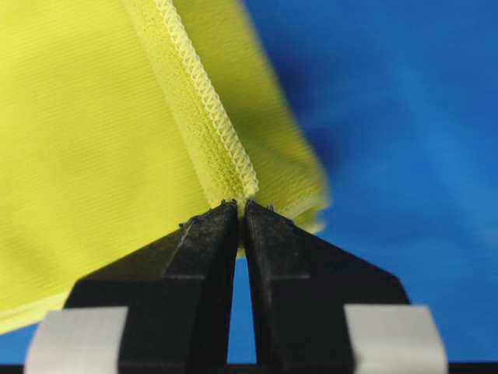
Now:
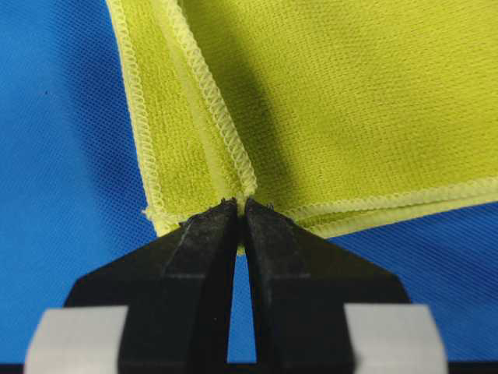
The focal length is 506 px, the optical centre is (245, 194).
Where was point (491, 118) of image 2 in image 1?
[116, 252]
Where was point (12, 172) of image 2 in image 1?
out of view
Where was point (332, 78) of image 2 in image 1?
out of view
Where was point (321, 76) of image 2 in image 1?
out of view
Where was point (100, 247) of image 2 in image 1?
out of view
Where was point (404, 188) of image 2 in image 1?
hidden
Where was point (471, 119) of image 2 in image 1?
[101, 255]
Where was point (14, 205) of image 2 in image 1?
out of view
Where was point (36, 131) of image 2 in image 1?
out of view
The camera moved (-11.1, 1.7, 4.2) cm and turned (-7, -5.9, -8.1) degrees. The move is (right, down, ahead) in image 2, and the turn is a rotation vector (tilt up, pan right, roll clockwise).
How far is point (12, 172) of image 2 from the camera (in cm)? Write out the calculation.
Same point in image 1: out of view, so can't triangulate
Estimated depth ≈ 20.6 cm
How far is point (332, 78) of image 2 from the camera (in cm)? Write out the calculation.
Same point in image 1: out of view, so can't triangulate
Estimated depth ≈ 18.1 cm
